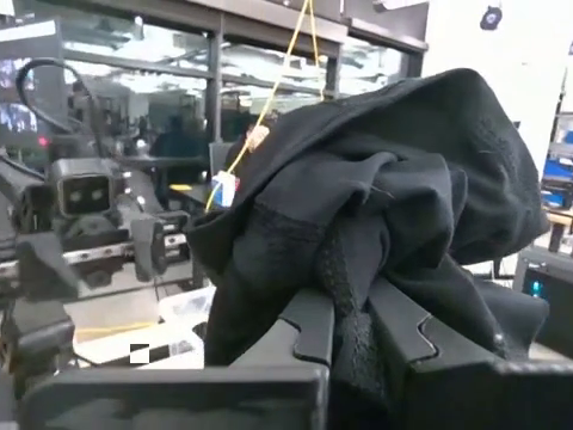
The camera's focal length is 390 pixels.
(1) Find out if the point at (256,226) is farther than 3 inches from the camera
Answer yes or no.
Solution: Yes
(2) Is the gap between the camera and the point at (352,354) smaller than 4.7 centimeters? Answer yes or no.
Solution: No
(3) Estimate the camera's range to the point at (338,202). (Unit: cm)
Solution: Around 9.2 centimeters.
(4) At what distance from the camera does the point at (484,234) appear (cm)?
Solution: Approximately 11.9 centimeters.
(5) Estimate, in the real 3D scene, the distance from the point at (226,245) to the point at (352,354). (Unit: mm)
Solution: I'd say 54 millimeters.
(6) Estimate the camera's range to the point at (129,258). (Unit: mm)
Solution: The point at (129,258) sits about 383 millimeters away.
